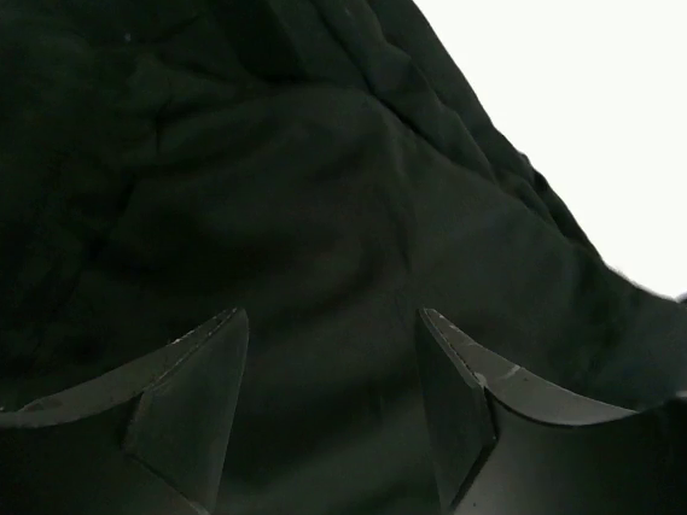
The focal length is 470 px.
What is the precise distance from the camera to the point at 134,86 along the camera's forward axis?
165mm

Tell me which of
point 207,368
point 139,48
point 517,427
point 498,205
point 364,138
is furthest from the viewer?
point 498,205

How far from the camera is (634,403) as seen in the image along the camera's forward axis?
27.4 cm

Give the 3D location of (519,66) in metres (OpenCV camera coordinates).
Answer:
(0.091, -0.098, 0.240)

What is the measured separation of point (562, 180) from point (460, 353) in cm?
21.6

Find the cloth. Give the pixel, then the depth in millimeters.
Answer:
(330,321), 211 millimeters

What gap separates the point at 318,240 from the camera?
201 mm

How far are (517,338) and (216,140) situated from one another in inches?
7.52

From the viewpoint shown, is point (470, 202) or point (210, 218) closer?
point (210, 218)

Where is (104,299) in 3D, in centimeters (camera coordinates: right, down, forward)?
(-8.0, 1.4, 16.0)

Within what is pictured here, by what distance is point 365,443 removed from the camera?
0.745ft

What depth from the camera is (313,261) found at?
201 mm

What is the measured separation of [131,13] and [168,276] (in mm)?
92

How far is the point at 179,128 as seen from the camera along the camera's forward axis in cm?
17.1

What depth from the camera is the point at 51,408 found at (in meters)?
0.072

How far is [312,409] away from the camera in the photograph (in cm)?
21.5

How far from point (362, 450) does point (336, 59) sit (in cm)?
17.8

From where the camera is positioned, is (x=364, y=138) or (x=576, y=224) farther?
(x=576, y=224)
